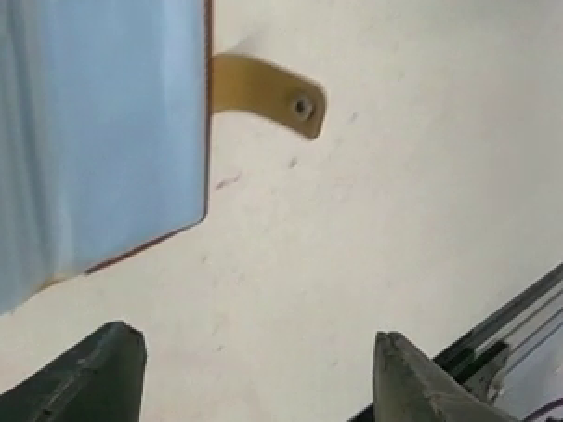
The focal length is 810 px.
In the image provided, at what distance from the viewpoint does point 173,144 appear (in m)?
0.272

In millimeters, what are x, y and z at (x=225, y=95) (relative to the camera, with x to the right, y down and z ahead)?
(-20, -42, 295)

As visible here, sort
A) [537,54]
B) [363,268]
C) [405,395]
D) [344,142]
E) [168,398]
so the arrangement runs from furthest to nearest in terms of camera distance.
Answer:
[537,54]
[363,268]
[344,142]
[168,398]
[405,395]

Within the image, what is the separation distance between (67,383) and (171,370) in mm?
235

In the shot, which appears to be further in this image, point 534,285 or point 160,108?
point 534,285

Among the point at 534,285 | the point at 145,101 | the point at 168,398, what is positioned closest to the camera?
the point at 145,101

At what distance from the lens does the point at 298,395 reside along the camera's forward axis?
0.435 meters

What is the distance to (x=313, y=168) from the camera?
365mm

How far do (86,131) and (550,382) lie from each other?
2.419ft

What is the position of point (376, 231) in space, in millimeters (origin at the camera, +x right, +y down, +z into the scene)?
(51, 11, 434)

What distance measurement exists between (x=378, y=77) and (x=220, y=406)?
17.2 centimetres

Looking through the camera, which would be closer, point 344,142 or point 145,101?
point 145,101

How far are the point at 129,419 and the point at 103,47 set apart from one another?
13.3 cm

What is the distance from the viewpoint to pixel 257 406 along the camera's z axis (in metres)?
0.406

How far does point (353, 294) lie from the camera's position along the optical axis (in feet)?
1.454

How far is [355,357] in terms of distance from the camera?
47.3cm

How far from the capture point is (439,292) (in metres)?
0.537

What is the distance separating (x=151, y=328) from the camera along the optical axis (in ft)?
1.044

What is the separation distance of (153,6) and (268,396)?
22.9cm

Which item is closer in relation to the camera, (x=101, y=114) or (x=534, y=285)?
(x=101, y=114)

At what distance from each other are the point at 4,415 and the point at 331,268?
1.055ft

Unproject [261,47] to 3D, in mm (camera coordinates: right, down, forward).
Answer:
(-8, -62, 308)

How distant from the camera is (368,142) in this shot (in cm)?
39.6
